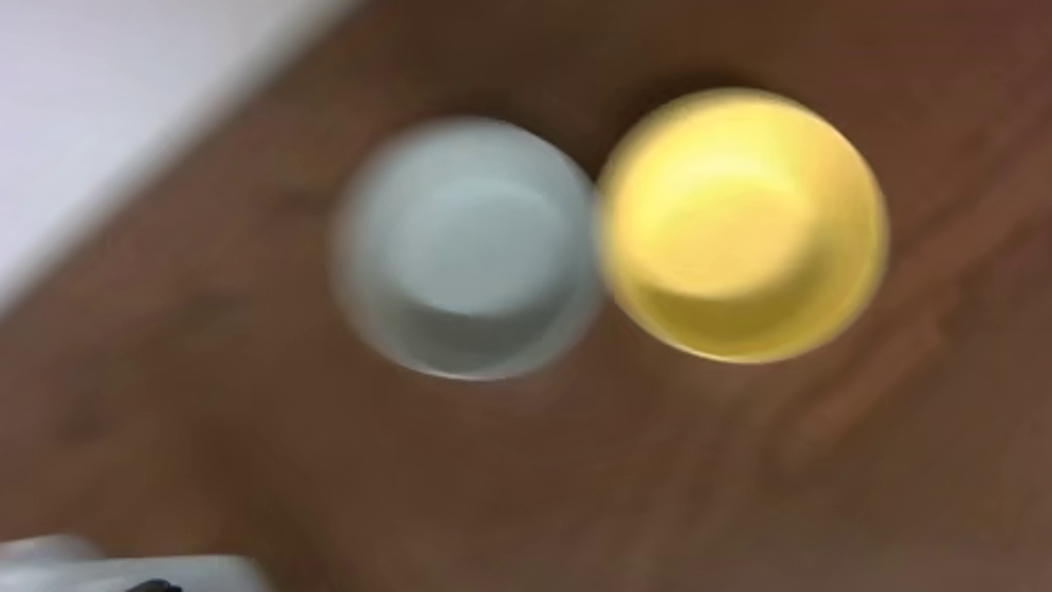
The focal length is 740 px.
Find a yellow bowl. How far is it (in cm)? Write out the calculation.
Location: (747, 230)
Opposite edges: (601, 225), (885, 225)
Size in pixels = 885 - 601 = 284 px
Physical size ≈ 12.5 cm
Distance = focal length × physical size / size in pixels = 740 × 12.5 / 284 = 32.6 cm
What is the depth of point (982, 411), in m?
0.329
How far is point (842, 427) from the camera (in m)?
0.337
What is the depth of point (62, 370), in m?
0.392
